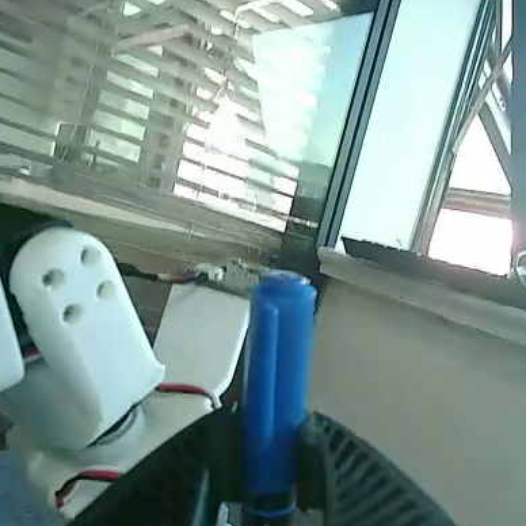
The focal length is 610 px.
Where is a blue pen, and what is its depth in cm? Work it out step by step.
Location: (284, 298)
Endpoints: (243, 449), (296, 454)
Size in the image = sqrt((296 - 243)^2 + (454 - 449)^2) = 53 px
True size ≈ 1.0 cm
Depth = focal length * true size / size in the image = 610 * 1.0 / 53 = 11.5 cm
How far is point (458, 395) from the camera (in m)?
0.59
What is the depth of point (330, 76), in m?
0.70
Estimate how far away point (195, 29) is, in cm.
62.6
